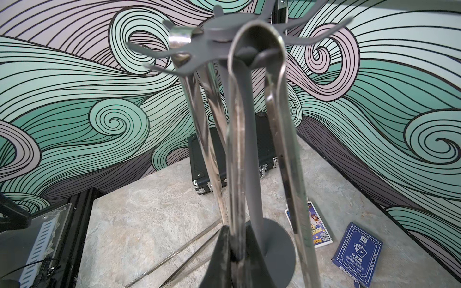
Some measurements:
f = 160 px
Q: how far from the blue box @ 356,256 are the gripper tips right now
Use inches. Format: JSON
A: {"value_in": 15}
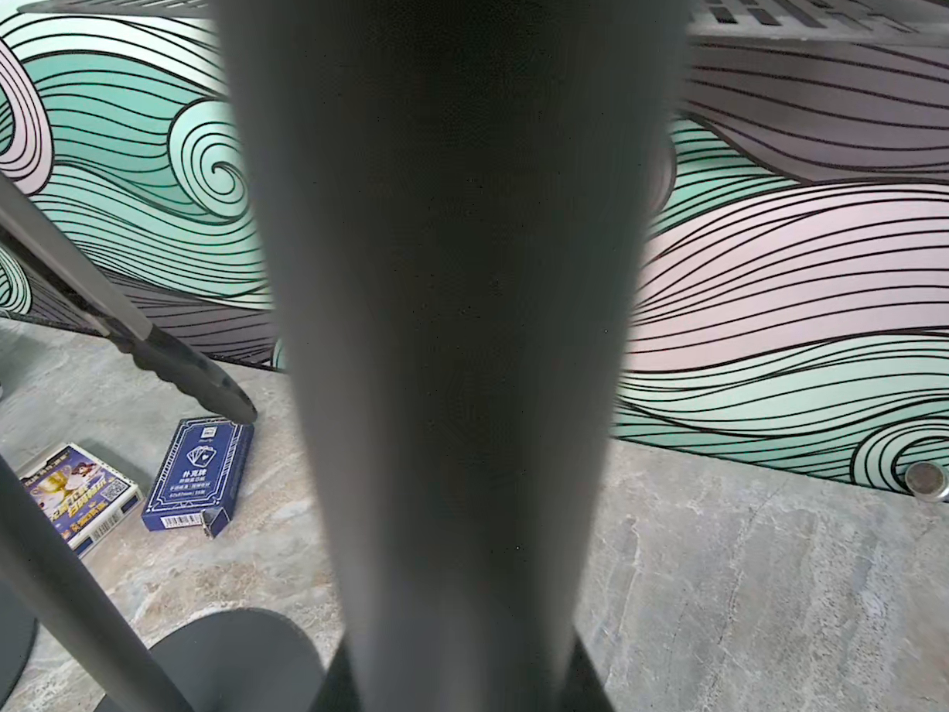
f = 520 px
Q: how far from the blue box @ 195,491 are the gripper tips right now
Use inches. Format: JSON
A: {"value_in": 15}
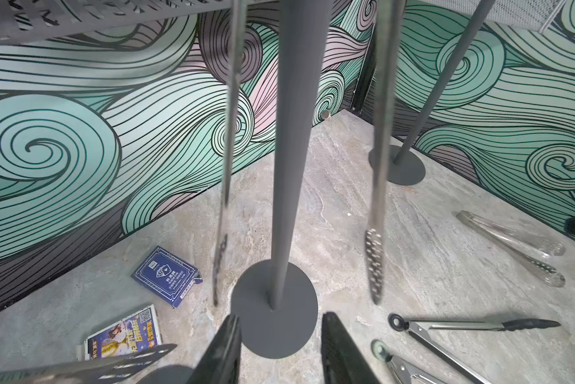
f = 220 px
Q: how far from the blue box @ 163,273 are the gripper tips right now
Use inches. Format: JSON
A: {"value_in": 13}
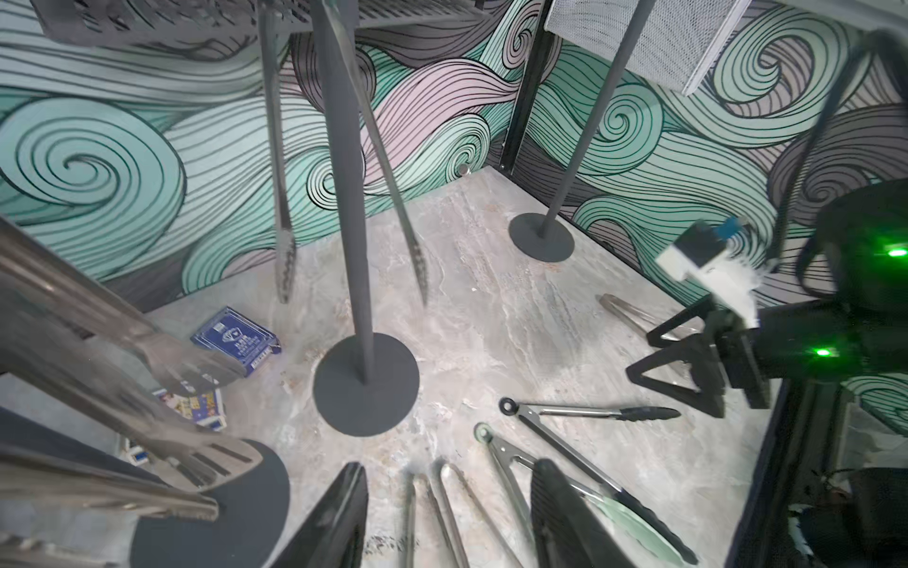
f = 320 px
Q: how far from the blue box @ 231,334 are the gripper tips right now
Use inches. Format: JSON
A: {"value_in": 18}
